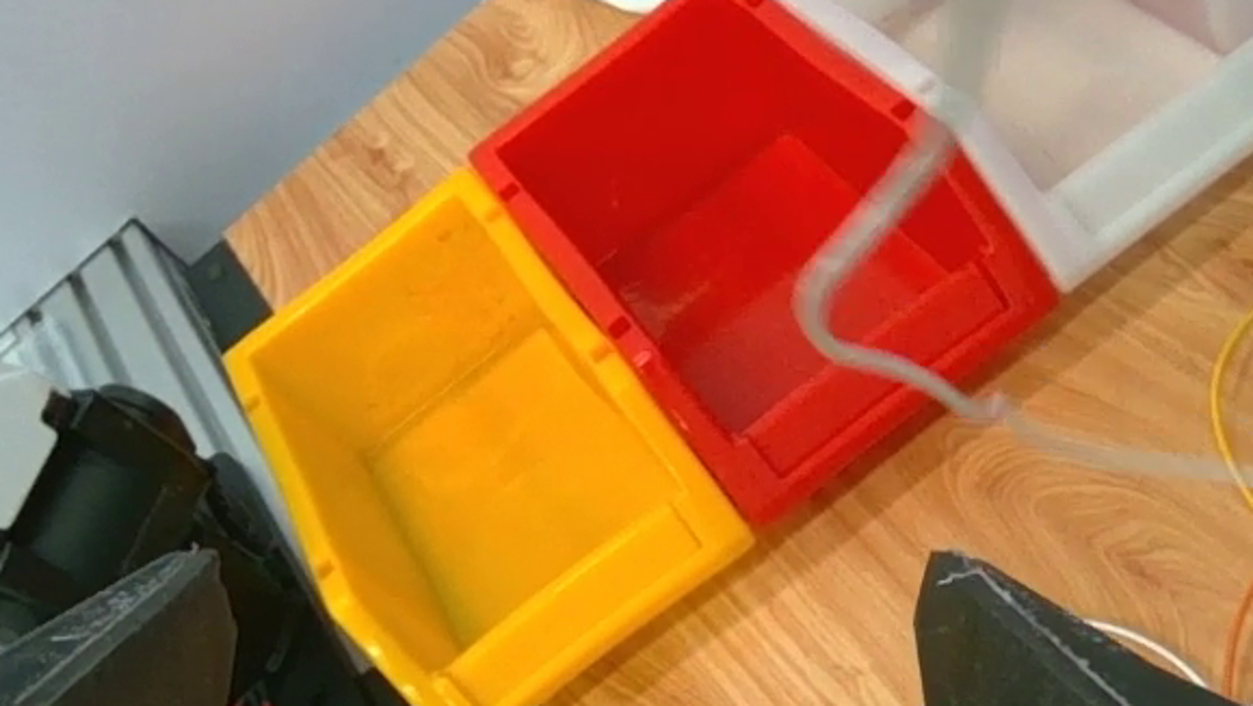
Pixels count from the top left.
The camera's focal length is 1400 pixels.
How wide is the yellow bin, for grasping purposes in meters? No need to be exact.

0.12

Find the distance between the yellow bin and the camera. I need it in meters. No need to be exact.

0.54

